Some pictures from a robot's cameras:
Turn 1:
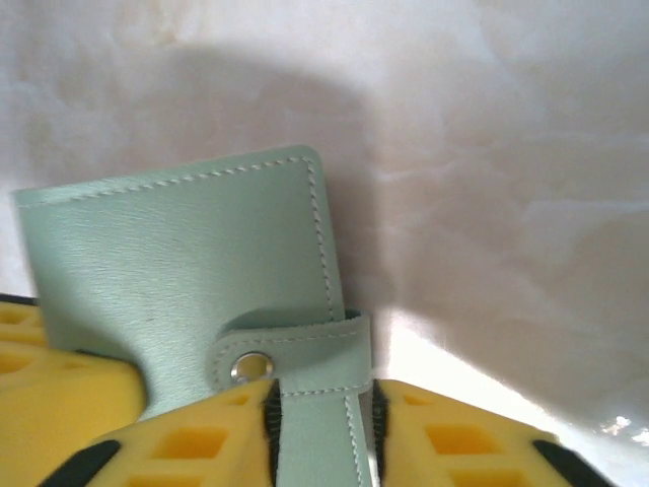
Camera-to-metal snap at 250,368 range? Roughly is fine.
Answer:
100 mm
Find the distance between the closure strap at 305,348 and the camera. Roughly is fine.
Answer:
100 mm
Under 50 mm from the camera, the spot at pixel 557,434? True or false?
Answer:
false
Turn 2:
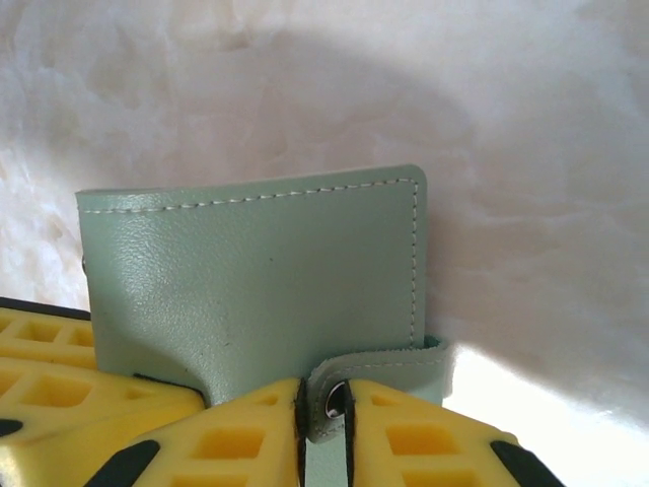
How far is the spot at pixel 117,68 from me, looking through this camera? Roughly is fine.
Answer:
154 mm
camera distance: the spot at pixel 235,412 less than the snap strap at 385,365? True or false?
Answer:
true
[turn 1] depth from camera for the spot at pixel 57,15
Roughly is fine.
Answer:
165 mm
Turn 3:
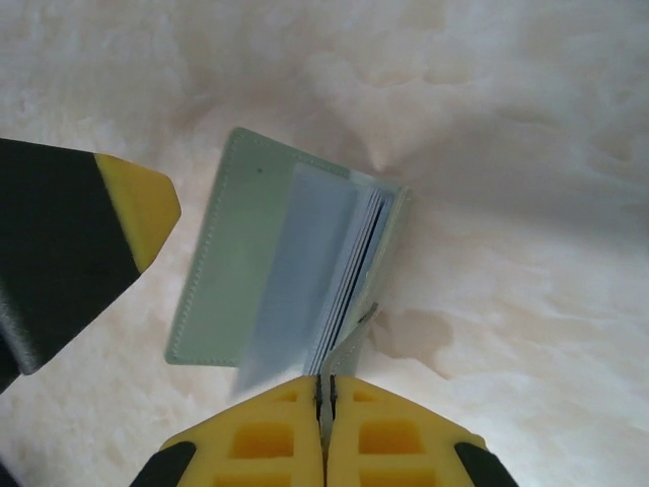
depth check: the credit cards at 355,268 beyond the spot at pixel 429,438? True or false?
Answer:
true
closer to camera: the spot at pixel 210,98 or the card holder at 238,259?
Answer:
the card holder at 238,259
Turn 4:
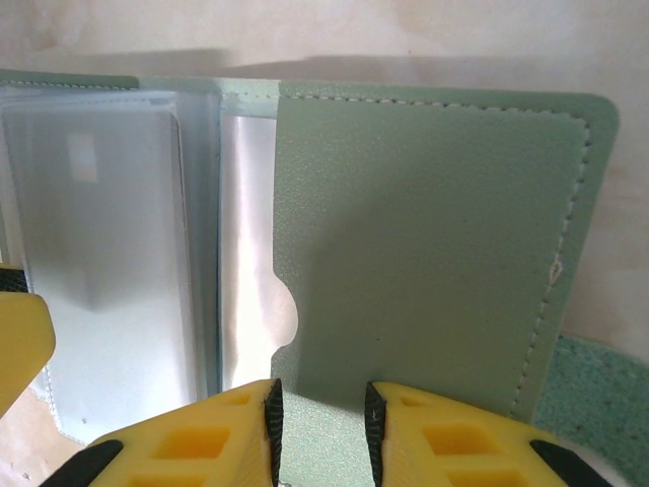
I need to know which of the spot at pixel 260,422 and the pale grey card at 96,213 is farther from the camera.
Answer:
the pale grey card at 96,213
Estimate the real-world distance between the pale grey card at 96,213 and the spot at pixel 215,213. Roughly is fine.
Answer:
28 mm
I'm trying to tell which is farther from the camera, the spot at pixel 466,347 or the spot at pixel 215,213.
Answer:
the spot at pixel 215,213
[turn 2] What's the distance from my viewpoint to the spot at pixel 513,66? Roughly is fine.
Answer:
88 mm
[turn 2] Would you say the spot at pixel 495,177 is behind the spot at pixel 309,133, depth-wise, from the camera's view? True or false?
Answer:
false
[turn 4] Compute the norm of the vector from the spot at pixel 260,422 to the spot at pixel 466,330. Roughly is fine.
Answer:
42 mm
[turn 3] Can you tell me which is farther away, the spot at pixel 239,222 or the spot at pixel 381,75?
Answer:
the spot at pixel 381,75
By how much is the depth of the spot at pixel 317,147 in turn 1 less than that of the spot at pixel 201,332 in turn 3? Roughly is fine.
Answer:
58 mm
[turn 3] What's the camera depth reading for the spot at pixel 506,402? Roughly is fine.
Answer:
163 mm
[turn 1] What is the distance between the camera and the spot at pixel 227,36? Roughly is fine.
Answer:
120 mm
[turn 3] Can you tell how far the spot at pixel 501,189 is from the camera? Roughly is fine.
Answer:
164 mm
